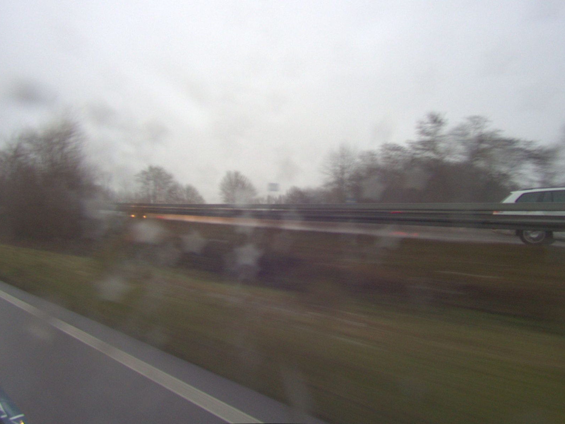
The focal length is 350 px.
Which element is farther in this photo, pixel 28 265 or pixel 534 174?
pixel 28 265

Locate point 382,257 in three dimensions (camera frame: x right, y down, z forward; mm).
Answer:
(2248, 988, 8079)

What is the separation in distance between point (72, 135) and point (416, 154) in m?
39.2

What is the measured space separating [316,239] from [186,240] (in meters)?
5.39

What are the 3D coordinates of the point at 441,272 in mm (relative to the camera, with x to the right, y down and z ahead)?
(3070, 1127, 6937)

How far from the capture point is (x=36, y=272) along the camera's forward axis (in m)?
9.28

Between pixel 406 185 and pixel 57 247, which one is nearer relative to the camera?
pixel 406 185

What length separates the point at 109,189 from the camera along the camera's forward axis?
17009 millimetres

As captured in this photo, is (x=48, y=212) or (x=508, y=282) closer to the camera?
(x=508, y=282)

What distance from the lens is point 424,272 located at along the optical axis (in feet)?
23.1

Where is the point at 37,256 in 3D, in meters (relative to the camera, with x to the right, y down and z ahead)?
(-9.24, 1.64, 12.92)

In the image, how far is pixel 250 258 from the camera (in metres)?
9.90

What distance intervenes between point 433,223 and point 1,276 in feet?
35.4

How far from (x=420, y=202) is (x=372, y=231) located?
4.54ft

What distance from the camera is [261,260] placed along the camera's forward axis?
9.46 meters

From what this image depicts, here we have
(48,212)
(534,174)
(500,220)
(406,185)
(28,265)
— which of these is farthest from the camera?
(48,212)

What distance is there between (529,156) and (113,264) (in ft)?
147

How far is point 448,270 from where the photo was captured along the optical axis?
271 inches

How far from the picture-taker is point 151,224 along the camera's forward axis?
16.4m

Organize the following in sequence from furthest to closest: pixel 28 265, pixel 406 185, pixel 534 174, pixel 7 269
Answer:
pixel 28 265 → pixel 7 269 → pixel 406 185 → pixel 534 174

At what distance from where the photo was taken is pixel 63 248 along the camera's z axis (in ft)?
55.8

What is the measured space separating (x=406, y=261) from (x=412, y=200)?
182 centimetres

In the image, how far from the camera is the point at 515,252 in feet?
22.2
